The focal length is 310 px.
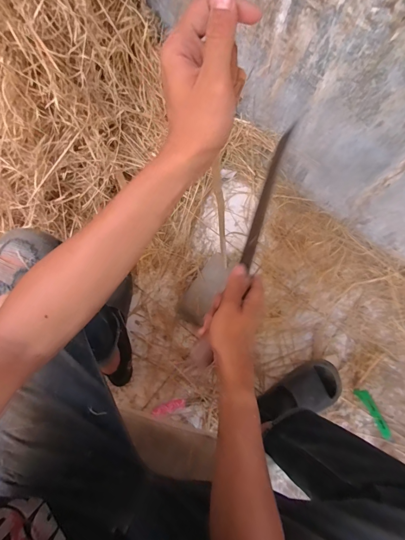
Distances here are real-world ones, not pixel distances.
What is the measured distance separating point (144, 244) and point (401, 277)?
2.972 feet

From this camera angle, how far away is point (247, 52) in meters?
0.792

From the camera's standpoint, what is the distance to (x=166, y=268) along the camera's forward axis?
0.955 m

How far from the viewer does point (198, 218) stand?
101.4cm

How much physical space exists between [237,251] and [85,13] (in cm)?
69.7

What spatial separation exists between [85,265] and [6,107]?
1.843 ft

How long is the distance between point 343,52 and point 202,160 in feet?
1.943

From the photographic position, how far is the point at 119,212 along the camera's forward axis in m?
0.292

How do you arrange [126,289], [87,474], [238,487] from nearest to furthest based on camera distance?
[238,487]
[87,474]
[126,289]

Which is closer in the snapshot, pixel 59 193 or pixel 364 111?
pixel 364 111

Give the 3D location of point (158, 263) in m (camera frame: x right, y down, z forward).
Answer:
(-0.137, -0.021, 0.955)

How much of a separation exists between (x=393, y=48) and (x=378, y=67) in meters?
0.043

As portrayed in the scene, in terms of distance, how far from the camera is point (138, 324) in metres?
0.903

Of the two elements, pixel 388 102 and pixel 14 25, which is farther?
pixel 388 102

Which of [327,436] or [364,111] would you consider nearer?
[327,436]

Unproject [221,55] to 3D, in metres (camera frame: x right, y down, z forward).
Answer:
(0.014, -0.159, 0.226)

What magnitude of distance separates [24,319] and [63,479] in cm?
27.8

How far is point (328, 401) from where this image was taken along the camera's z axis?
77.9 cm

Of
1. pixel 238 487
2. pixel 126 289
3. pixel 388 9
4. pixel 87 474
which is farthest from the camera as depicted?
pixel 126 289

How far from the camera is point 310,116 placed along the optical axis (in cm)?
80.8

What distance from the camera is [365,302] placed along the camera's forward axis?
3.165 feet

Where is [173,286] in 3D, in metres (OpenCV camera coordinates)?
(-0.091, 0.051, 0.944)

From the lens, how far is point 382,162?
0.768 metres
